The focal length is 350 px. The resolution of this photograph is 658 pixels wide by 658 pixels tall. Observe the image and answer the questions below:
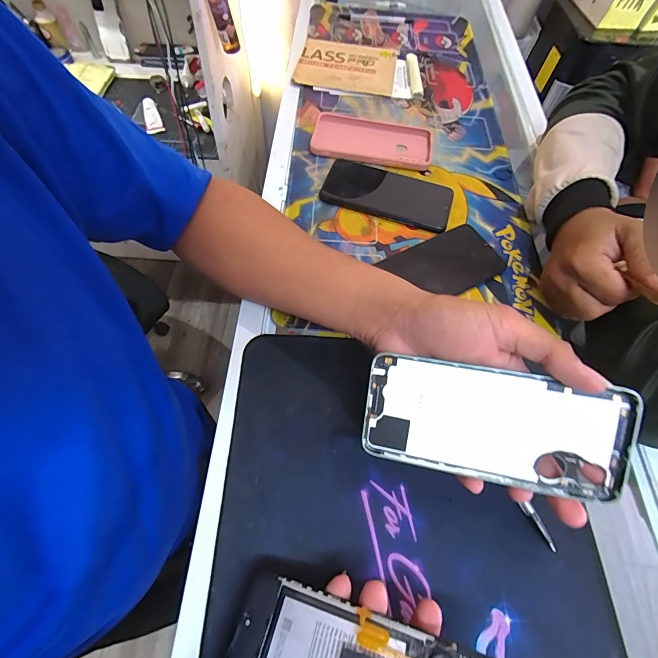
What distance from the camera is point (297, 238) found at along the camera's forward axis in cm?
30.1

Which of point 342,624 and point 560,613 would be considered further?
point 560,613

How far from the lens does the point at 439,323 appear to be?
23.0 centimetres

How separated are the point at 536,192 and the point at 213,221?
0.359m

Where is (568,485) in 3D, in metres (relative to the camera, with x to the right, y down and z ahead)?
(0.157, 0.102, 0.227)

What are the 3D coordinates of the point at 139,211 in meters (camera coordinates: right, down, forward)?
(-0.144, -0.089, 0.264)

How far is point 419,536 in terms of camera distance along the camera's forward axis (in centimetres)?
27.1

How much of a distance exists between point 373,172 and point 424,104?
176 millimetres

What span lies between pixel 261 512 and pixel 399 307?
192 millimetres

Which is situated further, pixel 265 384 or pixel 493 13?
pixel 493 13

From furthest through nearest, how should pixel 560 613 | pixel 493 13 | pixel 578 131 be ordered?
1. pixel 493 13
2. pixel 578 131
3. pixel 560 613

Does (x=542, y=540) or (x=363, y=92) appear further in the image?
(x=363, y=92)

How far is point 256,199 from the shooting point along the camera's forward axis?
328mm

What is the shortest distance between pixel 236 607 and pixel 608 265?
1.312 ft

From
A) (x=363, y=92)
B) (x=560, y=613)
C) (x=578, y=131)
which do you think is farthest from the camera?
(x=363, y=92)

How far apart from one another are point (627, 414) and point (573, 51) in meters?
0.976

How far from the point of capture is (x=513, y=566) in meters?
0.263

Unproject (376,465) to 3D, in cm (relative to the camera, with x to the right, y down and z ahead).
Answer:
(4.0, 11.5, 29.2)

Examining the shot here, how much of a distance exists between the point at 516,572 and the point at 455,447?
0.114 m

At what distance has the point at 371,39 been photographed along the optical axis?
0.599 metres

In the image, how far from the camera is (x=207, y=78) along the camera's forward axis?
72.1 centimetres

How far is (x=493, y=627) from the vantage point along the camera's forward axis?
24.5 centimetres

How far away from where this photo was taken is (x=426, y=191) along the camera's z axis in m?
0.436
